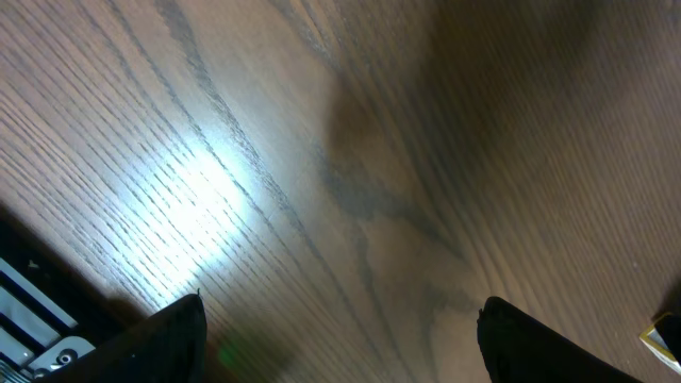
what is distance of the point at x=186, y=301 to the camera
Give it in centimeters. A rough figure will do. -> I'd estimate 9 cm.
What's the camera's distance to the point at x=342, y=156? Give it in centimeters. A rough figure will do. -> Roughly 21 cm.
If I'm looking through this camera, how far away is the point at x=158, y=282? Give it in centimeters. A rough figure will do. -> It's about 22 cm away.
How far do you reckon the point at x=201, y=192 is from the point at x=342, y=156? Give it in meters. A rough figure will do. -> I get 0.09 m.
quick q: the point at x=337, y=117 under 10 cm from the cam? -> No
